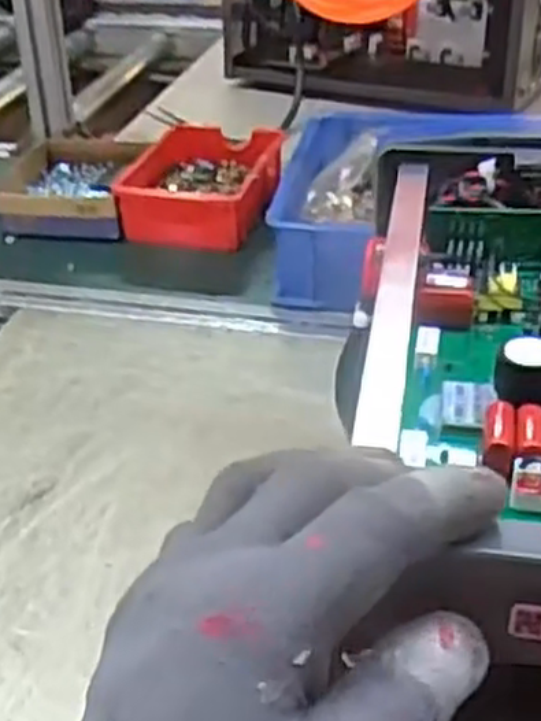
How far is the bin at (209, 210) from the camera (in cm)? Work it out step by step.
Endpoints: (112, 184), (278, 183)
True span ≈ 17.8 cm
Span in the image = √((278 − 112)² + (184 − 183)²) = 166 px
Focal length ≈ 970 px
Distance = focal length × true span / span in the image = 970 × 17.8 / 166 = 104.0 cm
